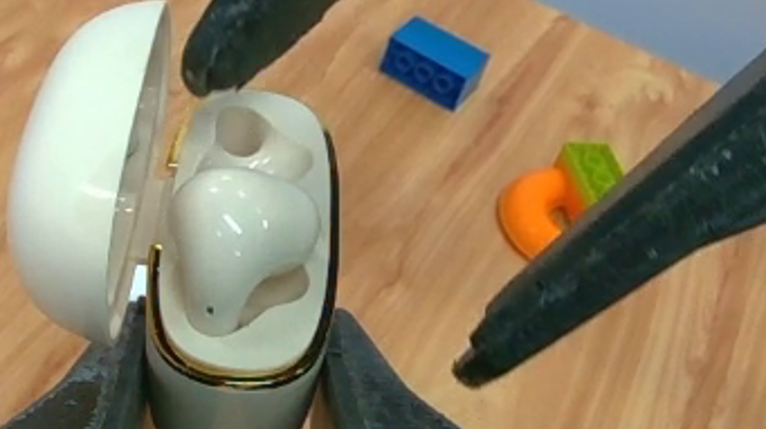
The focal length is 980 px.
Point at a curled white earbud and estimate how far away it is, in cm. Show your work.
Pixel: (245, 223)
Opposite edges: (244, 169), (244, 324)
Span in the image = 324 − 169 = 155 px
Actual span ≈ 1.8 cm
Depth = focal length × actual span / span in the image = 980 × 1.8 / 155 = 11.4 cm
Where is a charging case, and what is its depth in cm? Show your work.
Pixel: (99, 174)
Opposite edges: (47, 73), (319, 363)
Span in the image = √((319 − 47)² + (363 − 73)²) = 398 px
Actual span ≈ 4.6 cm
Depth = focal length × actual span / span in the image = 980 × 4.6 / 398 = 11.3 cm
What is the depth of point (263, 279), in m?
0.112
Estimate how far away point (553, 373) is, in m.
0.545
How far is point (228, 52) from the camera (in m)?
0.117
